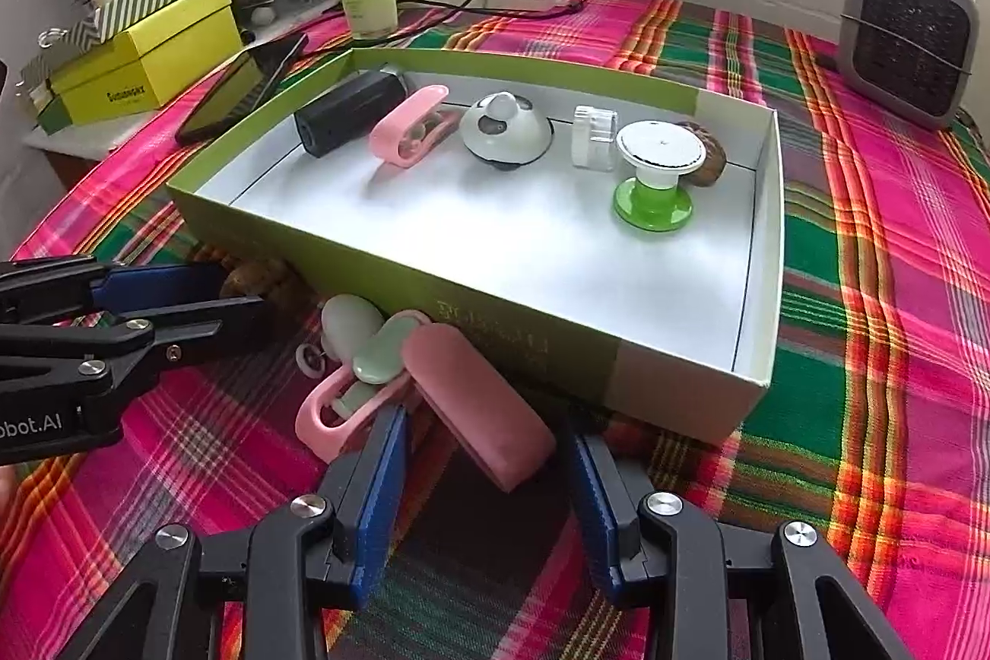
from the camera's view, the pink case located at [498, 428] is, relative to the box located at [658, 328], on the left.
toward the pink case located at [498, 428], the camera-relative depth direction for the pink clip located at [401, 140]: closer
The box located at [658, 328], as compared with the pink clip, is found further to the right in the image.
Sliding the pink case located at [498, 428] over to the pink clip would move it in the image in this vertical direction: up.
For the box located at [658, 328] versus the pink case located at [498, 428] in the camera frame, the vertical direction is up.
